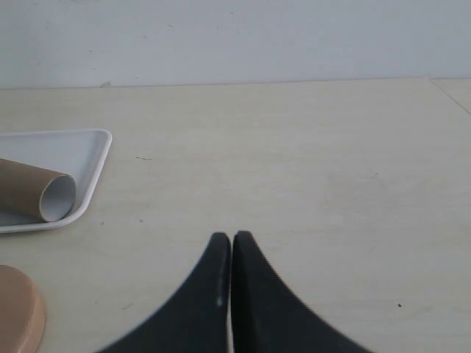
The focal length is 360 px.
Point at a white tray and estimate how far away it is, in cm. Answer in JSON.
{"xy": [74, 152], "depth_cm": 48.7}
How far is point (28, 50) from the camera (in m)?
0.628
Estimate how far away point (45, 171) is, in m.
0.377
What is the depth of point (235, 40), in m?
0.622
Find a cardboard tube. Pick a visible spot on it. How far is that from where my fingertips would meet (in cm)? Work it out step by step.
Where the fingertips would meet: at (232, 257), depth ≈ 12.0 cm
Cardboard tube: at (34, 191), depth ≈ 35.8 cm
Forward = object depth − fingertip depth = 35.8 − 12.0 = 23.8 cm
Right of the fingertips ≈ -19.4 cm
Down from the fingertips ≈ -0.3 cm
Straight-line distance = √(forward² + right² + down²) = √(23.8² + (-19.4)² + (-0.3)²) = 30.7 cm
